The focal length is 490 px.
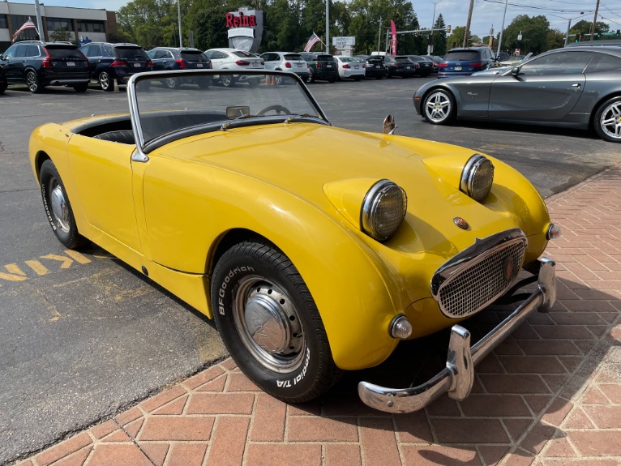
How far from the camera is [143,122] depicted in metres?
2.99

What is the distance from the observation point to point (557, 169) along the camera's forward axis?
261 inches

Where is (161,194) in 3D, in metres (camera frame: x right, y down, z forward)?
(-0.78, -0.20, 2.60)

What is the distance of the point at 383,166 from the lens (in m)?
2.63

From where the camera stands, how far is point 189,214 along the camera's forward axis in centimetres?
246

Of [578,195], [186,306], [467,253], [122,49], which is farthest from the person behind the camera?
[122,49]

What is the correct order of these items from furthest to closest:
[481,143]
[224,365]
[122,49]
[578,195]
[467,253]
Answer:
[122,49]
[481,143]
[578,195]
[224,365]
[467,253]

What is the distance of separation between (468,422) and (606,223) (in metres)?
3.39

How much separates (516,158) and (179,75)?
557 cm

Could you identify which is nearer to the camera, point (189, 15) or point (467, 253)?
point (467, 253)

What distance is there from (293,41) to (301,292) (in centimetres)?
7645

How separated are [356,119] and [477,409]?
31.8ft

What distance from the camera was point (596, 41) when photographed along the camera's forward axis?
12109mm

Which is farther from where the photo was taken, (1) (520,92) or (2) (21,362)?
(1) (520,92)

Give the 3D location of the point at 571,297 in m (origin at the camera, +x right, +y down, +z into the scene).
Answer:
(1.73, 0.43, 3.28)

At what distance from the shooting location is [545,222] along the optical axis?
2.76 metres

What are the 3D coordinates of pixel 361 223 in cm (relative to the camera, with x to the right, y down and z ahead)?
(21, -4, 205)

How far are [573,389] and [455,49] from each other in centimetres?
2168

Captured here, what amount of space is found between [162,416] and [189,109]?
6.44 feet

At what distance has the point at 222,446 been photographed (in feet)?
6.75

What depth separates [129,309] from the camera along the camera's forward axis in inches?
124

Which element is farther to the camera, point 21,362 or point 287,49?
point 287,49

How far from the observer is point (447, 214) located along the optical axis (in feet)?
7.64
